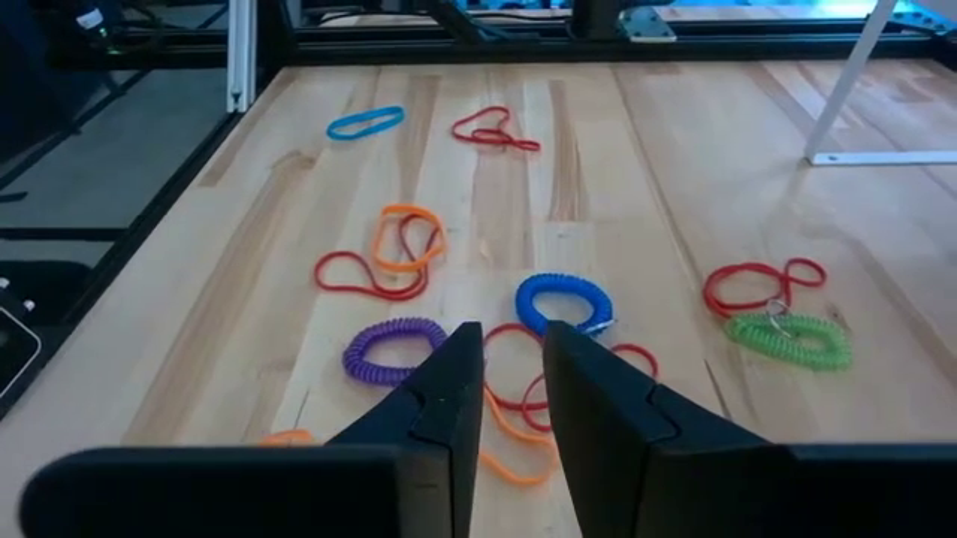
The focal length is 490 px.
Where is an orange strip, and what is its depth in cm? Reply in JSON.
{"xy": [399, 208], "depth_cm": 35.5}
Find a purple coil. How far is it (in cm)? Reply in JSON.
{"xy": [404, 328], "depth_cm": 27.8}
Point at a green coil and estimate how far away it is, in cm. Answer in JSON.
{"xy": [752, 331], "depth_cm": 26.8}
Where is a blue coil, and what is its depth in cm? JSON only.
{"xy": [549, 283], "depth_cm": 29.4}
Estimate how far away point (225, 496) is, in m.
0.03
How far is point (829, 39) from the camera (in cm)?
52.4
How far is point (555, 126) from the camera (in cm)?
44.1
